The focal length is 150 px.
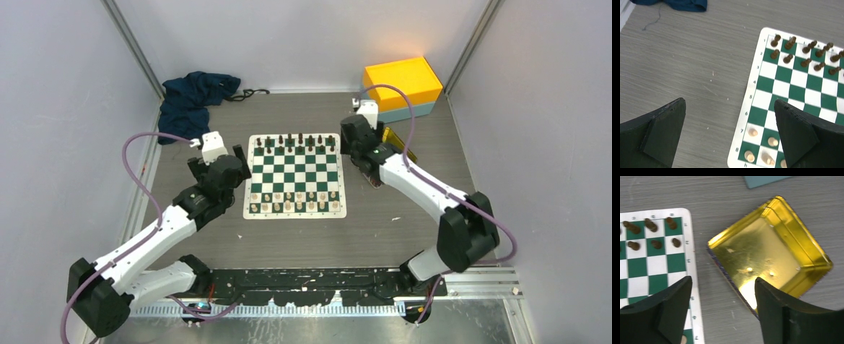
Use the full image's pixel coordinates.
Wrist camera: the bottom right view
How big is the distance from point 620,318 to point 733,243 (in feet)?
0.887

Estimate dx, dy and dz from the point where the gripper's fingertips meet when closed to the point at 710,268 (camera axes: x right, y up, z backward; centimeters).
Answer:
(-3.2, 0.2, -15.1)

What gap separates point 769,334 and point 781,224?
0.852 ft

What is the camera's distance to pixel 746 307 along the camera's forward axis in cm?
30.0

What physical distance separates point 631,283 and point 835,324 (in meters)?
0.319

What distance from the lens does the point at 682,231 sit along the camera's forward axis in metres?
0.301

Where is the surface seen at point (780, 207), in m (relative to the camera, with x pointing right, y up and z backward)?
(0.092, 0.100, -0.292)

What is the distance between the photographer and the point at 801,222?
282 mm

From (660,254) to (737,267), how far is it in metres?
0.153

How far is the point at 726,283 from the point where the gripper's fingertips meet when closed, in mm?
154

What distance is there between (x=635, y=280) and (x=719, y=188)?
253 mm

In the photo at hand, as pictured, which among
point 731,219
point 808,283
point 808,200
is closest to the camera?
point 808,283

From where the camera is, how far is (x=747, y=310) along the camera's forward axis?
30.0cm

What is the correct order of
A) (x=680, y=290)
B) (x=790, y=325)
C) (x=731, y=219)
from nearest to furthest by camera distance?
1. (x=790, y=325)
2. (x=680, y=290)
3. (x=731, y=219)

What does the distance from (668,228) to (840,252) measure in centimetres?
37.3

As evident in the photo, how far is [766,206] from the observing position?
0.972ft

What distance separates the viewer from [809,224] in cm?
34.2

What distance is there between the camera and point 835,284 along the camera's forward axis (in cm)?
33.2

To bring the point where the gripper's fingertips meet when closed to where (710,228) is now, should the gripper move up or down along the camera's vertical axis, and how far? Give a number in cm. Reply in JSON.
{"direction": "up", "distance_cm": 8.5}

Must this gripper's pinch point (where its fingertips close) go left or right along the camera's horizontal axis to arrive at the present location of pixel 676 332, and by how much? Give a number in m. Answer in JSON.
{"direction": "left", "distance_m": 0.028}

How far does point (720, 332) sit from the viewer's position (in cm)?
28.7

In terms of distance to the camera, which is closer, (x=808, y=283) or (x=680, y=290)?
(x=680, y=290)

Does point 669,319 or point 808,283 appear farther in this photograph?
point 808,283

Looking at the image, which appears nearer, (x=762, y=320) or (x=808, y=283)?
(x=762, y=320)

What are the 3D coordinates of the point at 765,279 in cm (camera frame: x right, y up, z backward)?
(6.7, -3.9, -30.9)

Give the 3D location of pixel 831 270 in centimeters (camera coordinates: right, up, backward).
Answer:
(21.6, -2.3, -33.5)

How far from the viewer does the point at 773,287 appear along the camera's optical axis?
0.111 metres
